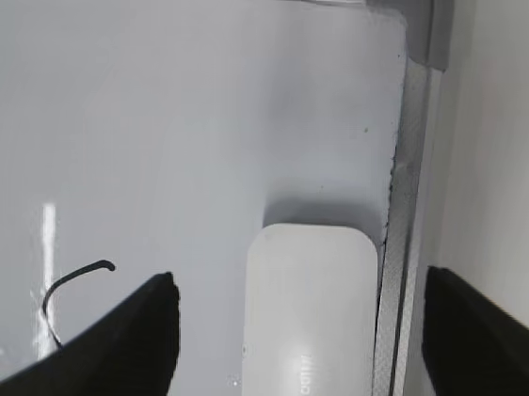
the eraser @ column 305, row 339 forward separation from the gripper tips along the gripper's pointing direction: 0.094 m
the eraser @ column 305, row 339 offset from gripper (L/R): 0.005 m to the right
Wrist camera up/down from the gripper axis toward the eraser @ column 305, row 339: Down
